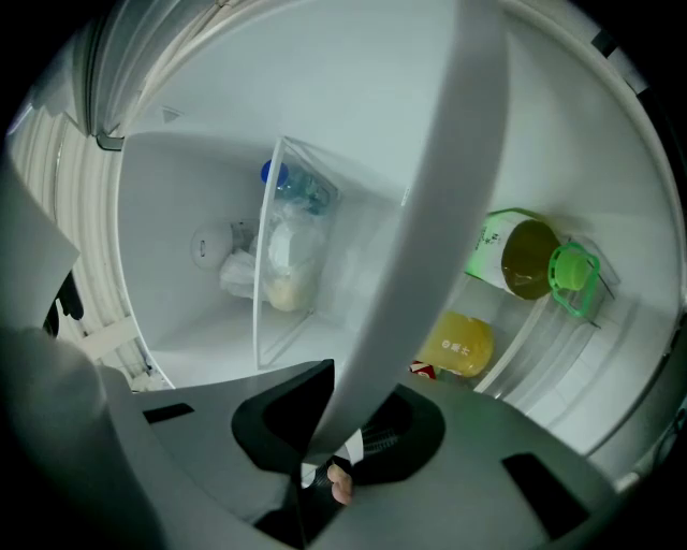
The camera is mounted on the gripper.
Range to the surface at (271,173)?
Somewhere near 17.2 cm.
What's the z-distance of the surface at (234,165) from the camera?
Roughly 28.4 cm.
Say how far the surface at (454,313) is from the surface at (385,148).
I'd say 24.2 cm.
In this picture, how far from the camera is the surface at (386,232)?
Roughly 42.0 cm from the viewpoint.
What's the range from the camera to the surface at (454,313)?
Depth: 21.8 cm.
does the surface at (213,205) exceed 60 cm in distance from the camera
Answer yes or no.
no
